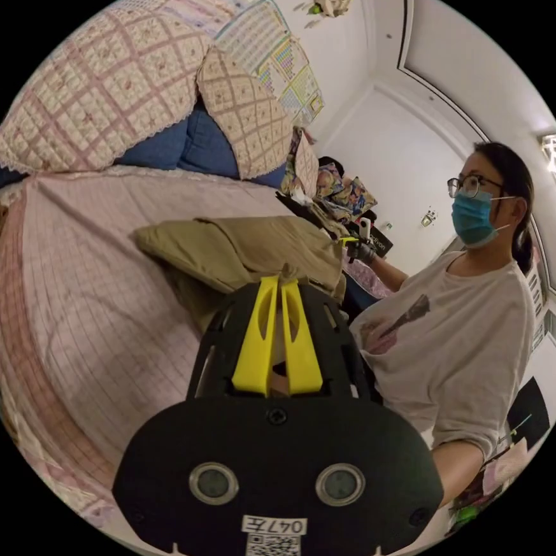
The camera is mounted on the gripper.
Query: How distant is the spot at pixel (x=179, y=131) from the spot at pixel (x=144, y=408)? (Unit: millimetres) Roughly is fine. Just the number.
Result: 1791
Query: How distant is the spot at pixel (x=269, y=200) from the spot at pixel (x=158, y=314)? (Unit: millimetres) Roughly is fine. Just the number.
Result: 1994
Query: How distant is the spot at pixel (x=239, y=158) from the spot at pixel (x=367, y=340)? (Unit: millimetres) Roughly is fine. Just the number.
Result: 2193
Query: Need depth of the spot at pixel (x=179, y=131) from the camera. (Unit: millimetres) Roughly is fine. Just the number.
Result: 1061
